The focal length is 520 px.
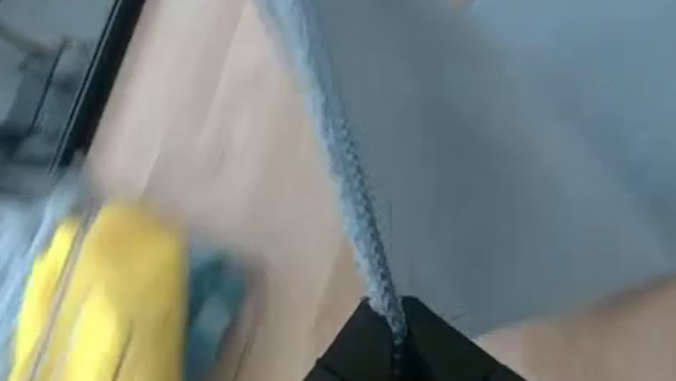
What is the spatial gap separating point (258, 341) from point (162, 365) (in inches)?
1.79

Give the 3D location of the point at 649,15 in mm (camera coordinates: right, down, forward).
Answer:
(110, -61, 187)

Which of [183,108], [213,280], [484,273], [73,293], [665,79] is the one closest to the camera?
[484,273]

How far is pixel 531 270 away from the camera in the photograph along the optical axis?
0.485ft

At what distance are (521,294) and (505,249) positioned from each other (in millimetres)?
14

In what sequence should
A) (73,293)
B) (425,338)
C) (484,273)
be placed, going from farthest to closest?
(73,293)
(484,273)
(425,338)

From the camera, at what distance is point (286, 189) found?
0.890 feet

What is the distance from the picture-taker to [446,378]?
69mm

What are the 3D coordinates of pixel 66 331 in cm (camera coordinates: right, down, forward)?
(-11.7, 6.1, 22.1)

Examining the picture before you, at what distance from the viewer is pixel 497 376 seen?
0.225 ft

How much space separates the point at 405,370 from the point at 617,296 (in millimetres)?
108

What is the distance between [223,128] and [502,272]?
0.222 metres

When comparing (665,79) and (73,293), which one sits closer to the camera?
(665,79)

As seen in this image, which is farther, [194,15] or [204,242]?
[194,15]

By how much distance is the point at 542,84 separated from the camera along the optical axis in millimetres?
200

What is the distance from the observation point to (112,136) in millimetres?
410

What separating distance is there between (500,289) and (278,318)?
13.0 centimetres

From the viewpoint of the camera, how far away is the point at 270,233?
0.880ft

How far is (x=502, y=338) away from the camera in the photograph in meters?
0.181

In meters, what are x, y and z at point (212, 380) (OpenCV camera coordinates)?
(-0.064, 0.096, 0.258)

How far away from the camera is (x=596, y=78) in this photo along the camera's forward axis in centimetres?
19.0

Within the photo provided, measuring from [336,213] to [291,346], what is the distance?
0.065 m

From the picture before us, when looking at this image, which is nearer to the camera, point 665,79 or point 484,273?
point 484,273
